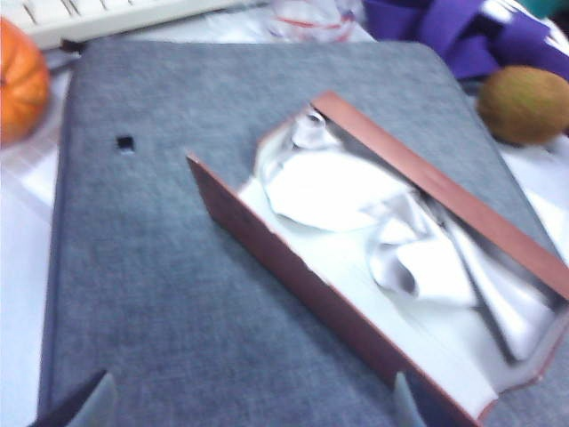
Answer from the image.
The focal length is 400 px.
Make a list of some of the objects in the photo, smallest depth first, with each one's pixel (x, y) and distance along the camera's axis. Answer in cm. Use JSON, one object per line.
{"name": "open brown box", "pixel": [380, 350], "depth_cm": 15.9}
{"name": "orange pumpkin", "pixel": [24, 76], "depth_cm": 22.5}
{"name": "brown kiwi fruit", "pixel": [517, 104], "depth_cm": 29.8}
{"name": "clear plastic bag", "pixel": [278, 20], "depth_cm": 32.9}
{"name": "purple cloth", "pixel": [466, 41], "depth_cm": 34.4}

